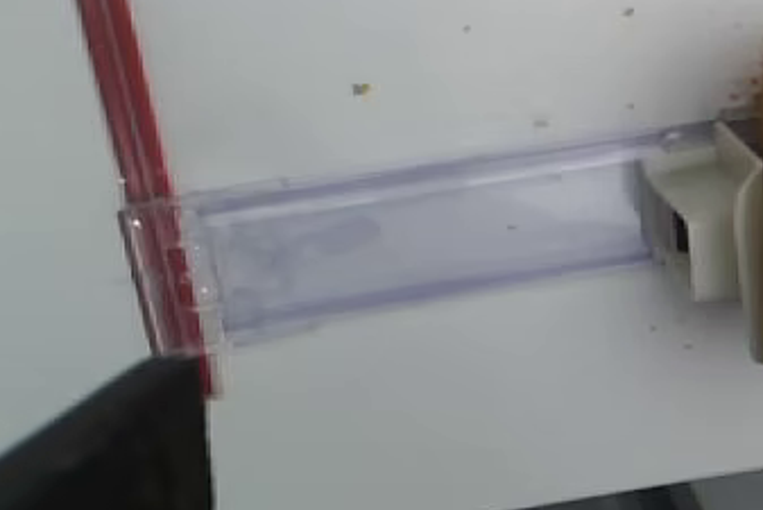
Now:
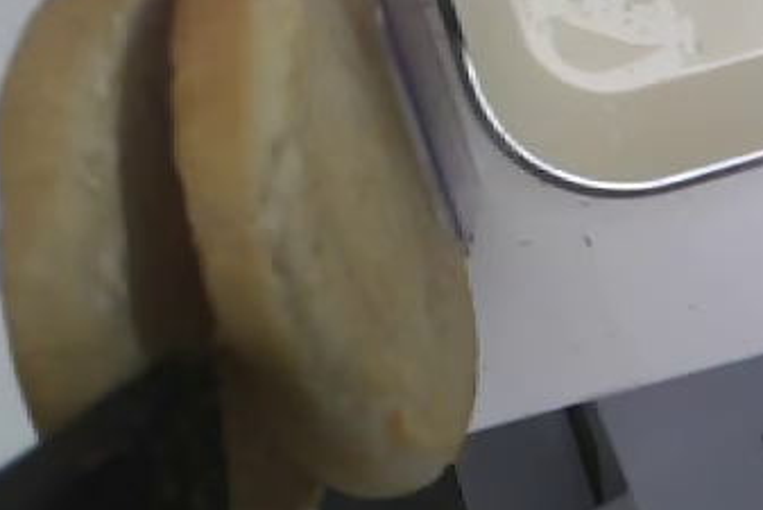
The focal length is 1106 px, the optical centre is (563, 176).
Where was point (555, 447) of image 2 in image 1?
out of view
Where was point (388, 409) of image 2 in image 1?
out of view
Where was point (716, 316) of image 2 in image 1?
out of view
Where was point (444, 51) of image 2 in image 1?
out of view
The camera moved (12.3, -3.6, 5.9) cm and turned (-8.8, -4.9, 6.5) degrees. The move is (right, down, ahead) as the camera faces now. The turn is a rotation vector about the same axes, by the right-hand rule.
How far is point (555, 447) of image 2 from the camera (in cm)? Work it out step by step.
In image 1: out of view, so can't triangulate
Depth by eye ~ 64.1 cm
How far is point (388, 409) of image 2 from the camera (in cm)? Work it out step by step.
In image 1: out of view, so can't triangulate
Depth by eye ~ 14.2 cm
